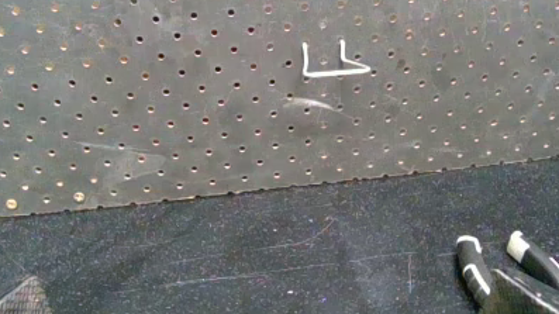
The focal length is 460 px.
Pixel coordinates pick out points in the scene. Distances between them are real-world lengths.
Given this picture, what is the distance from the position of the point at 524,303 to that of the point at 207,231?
27.8 centimetres

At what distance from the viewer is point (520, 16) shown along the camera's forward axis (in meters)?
0.35

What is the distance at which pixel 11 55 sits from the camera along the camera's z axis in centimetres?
30.2

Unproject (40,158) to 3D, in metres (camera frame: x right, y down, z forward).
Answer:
(-0.184, 0.001, 0.339)

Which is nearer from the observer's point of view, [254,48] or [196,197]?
[254,48]

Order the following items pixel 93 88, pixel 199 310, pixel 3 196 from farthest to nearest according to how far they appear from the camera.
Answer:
pixel 3 196 > pixel 93 88 > pixel 199 310

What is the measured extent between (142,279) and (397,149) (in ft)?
0.74

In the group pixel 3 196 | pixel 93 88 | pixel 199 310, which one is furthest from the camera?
pixel 3 196

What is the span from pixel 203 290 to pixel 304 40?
0.19 meters

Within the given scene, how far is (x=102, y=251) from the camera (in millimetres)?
329

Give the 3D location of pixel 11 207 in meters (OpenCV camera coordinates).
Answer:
(-0.214, 0.041, 0.354)

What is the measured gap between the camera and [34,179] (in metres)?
0.35

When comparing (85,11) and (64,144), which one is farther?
(64,144)

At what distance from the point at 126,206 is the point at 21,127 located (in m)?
0.10

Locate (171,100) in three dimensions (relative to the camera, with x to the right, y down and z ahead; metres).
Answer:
(-0.081, -0.042, 0.336)

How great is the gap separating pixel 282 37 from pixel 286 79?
0.03 meters

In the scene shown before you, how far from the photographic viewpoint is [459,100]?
1.224 ft

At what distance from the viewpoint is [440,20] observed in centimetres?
33.9

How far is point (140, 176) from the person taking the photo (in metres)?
0.36

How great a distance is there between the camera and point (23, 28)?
295 millimetres

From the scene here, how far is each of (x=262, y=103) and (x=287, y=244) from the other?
0.11 metres

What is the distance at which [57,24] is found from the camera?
0.978ft

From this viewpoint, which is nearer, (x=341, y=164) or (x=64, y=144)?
(x=64, y=144)
